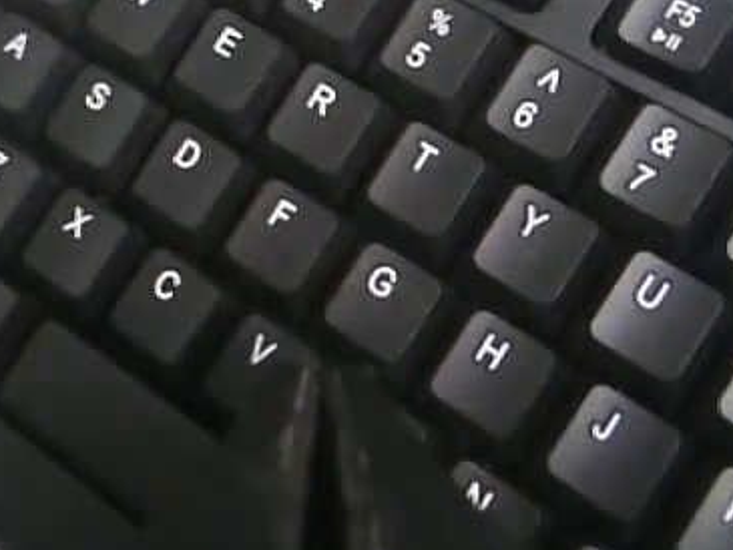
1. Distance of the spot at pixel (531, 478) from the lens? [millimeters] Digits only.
144
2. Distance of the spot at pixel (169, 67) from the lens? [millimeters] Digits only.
162
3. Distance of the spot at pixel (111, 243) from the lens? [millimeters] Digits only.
158
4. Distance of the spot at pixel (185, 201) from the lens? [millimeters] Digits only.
157
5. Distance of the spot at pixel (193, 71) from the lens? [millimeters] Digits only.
160
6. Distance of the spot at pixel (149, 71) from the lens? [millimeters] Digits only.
162
